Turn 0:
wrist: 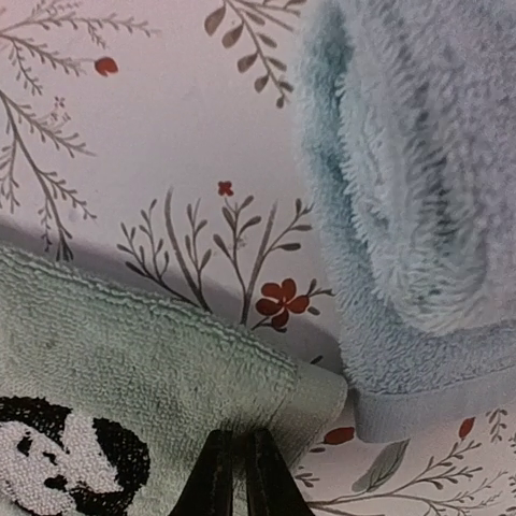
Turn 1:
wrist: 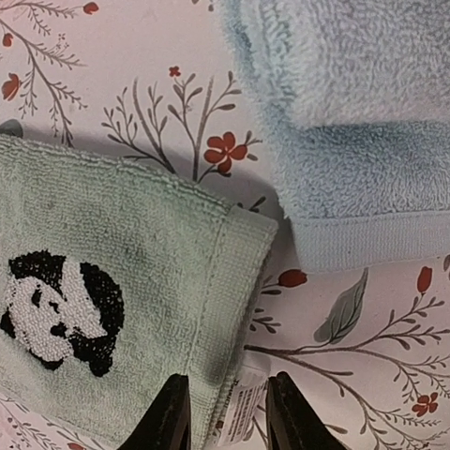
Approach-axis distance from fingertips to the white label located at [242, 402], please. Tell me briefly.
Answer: It's 0.4 inches.
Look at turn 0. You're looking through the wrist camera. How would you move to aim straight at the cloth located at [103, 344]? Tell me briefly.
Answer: It needs 1.4 inches left and 1.1 inches up.
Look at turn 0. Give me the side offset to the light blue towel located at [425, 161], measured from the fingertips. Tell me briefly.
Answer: Maybe 1.0 inches right.
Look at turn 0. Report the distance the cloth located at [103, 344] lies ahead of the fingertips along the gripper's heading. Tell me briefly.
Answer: Around 0.3 inches to go.
